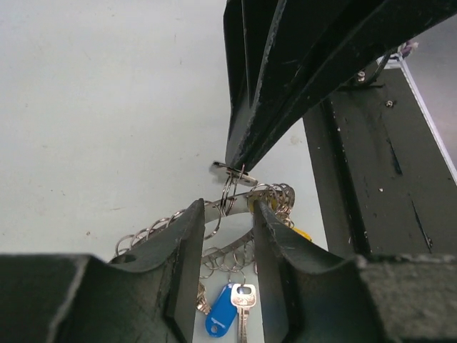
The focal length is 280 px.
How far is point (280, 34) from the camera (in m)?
0.09
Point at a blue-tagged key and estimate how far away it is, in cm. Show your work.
Position in the image: (219, 319)
Edge pixels: (212, 305), (235, 316)
Size in the image = sqrt((235 - 212)**2 + (316 - 305)**2) = 25 px
Actual size ~ 2.2 cm
Distance from the camera = focal length * actual size / size in the image = 280 * 2.2 / 25 = 24.6 cm
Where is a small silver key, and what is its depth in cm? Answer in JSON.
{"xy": [243, 298], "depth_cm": 26.0}
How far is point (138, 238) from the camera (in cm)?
28.9
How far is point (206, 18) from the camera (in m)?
0.47
